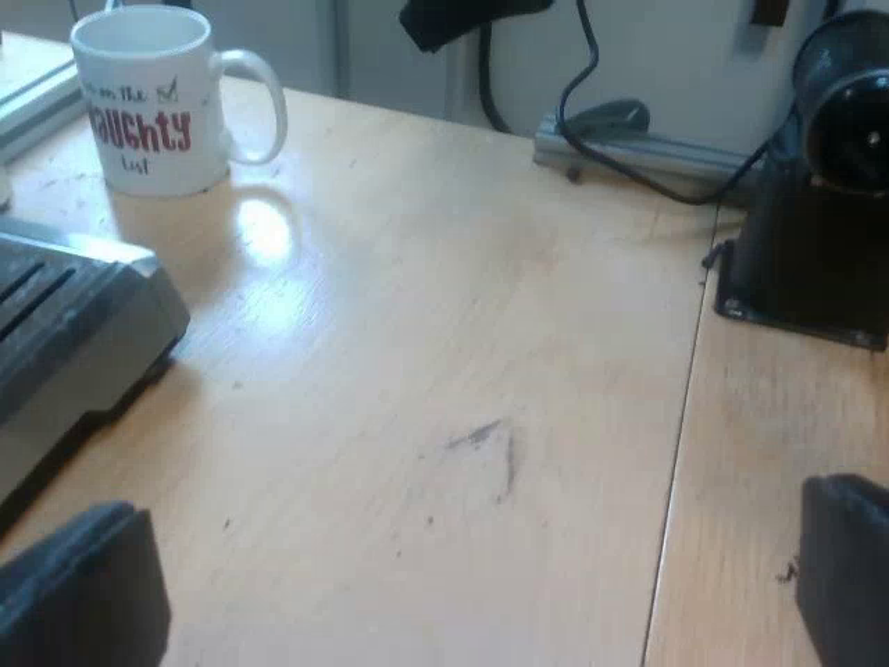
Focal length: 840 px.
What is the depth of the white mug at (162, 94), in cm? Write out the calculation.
Actual size ≈ 11.2 cm
Edge pixels: (90, 113), (270, 66)
Apparent size = √((270 - 90)² + (113 - 66)²) = 186 px
Depth = focal length × actual size / apparent size = 840 × 11.2 / 186 = 50.6 cm
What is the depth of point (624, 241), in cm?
53.2
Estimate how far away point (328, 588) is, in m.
0.328
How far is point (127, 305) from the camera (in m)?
0.385
